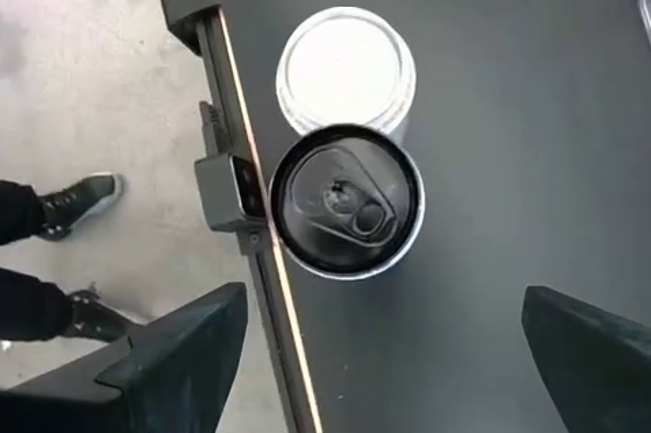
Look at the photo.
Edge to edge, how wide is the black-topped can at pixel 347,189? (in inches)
2.1 in
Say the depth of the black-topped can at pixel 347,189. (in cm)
15.5 cm
